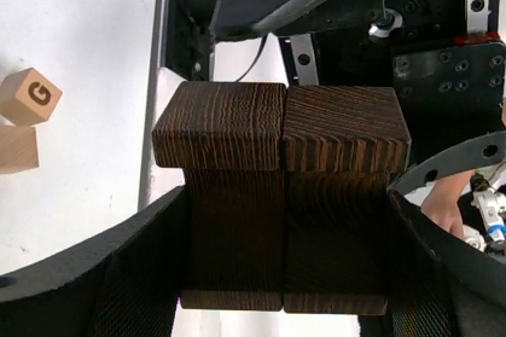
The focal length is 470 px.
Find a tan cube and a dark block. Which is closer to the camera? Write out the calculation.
Tan cube: pixel (24, 99), depth ≈ 33.0 cm
Dark block: pixel (342, 129), depth ≈ 11.4 cm
Compare the depths: 11.4 < 33.0
Closer to the camera: dark block
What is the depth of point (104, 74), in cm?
44.0
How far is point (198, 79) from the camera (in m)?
0.56
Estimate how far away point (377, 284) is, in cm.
12.9
